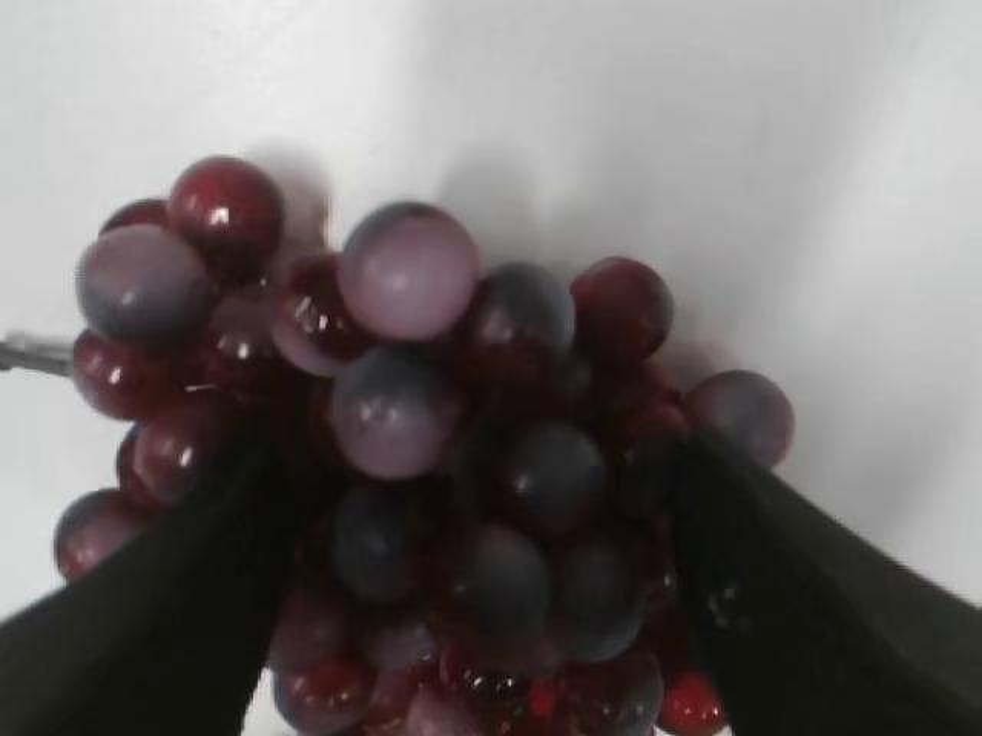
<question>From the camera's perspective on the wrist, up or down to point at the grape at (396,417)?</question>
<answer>Up.</answer>
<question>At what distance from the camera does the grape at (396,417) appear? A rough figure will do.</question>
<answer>95 millimeters.</answer>
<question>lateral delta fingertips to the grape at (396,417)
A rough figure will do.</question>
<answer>12 millimeters to the left.</answer>
